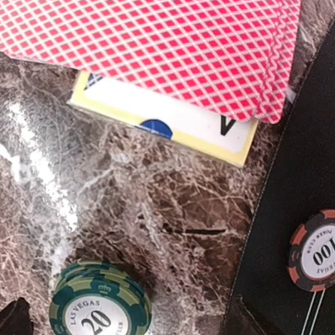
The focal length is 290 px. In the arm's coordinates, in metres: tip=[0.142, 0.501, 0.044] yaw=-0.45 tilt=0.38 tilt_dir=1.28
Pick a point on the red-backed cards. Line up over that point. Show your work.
Red-backed cards: at (153, 28)
Where the gripper would land: (130, 311)
Offset right in the image ≈ 0.009 m
Offset up in the image ≈ 0.094 m
Image right, in the arm's axes = (cos(yaw), sin(yaw)) = (cos(-0.45), sin(-0.45)) = (0.900, -0.435)
Image up, in the arm's axes = (-sin(yaw), cos(yaw)) = (0.435, 0.900)
Move = offset right × image right + offset up × image up = 0.009 × (0.900, -0.435) + 0.094 × (0.435, 0.900) = (0.049, 0.081) m
Goal = tip + move = (0.142, 0.501) + (0.049, 0.081) = (0.191, 0.582) m
Length of the move = √(0.049² + 0.081²) = 0.095 m
Already lined up (within 0.02 m)? 0.095 ≥ 0.02, so no
